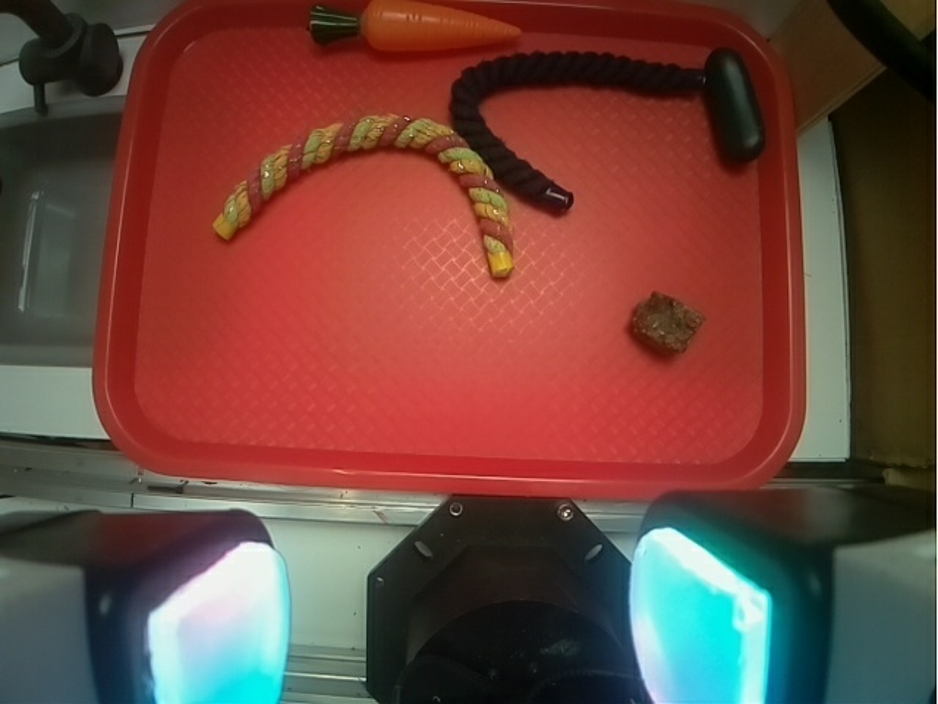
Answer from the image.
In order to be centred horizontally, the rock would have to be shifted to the left.
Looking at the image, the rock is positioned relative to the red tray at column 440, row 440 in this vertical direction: up.
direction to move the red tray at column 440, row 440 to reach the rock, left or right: right
